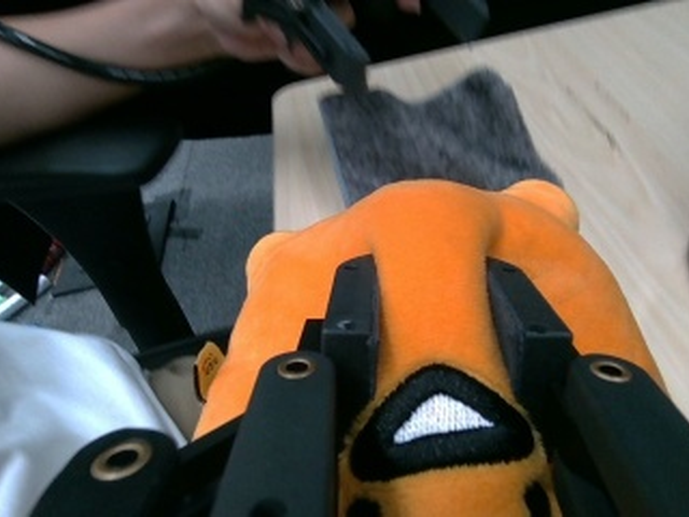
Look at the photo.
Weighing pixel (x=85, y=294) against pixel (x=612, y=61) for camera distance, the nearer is pixel (x=612, y=61).
